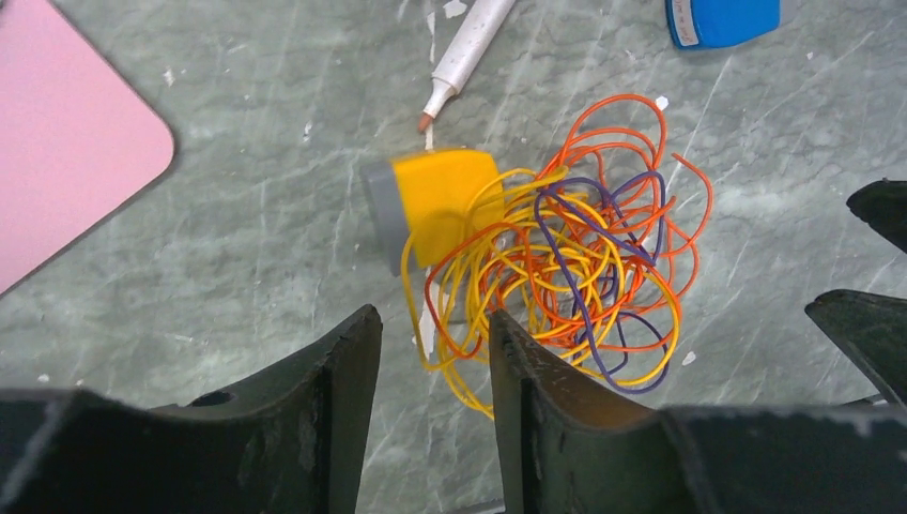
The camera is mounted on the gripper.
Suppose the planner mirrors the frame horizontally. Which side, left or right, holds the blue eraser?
left

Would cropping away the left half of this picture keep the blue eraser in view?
yes

